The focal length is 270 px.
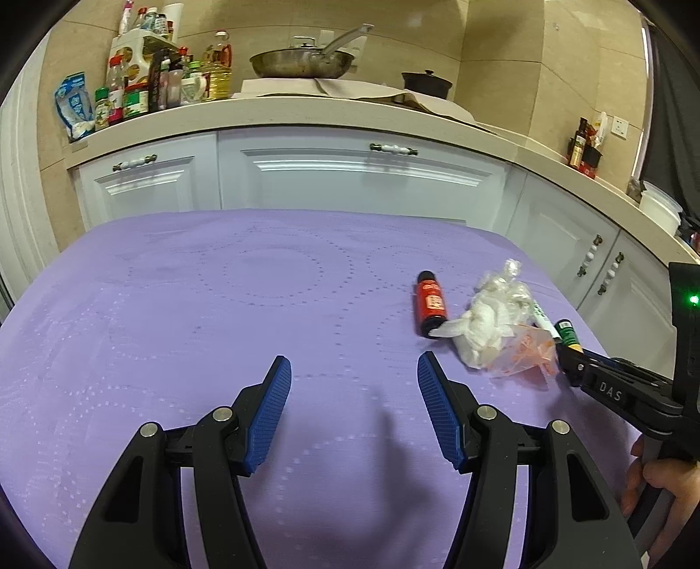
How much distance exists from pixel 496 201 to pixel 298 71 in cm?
69.6

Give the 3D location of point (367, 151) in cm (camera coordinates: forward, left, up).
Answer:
(54.4, -2.8, 32.2)

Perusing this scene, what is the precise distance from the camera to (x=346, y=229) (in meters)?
0.335

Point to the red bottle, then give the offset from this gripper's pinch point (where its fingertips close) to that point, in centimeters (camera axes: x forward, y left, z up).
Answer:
(431, 302), offset (7.9, -6.2, 2.9)

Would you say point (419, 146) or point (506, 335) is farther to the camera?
point (419, 146)

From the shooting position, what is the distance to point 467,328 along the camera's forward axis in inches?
7.16

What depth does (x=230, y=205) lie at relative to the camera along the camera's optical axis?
54.0cm

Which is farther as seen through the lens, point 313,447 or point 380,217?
point 380,217

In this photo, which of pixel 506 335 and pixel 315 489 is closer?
pixel 315 489

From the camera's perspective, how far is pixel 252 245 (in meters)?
0.282

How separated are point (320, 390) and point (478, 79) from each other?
1.260m

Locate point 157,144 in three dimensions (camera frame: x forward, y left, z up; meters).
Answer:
(0.377, 0.409, 0.311)

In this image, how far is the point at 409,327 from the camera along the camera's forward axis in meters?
0.214

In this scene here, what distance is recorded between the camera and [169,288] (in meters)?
0.210

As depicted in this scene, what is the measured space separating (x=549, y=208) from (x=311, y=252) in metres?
0.664

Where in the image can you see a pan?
[302,61]

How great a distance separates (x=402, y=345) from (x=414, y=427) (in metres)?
0.067

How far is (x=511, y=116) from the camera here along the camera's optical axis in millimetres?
687

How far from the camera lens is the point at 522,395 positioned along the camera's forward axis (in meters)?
0.166
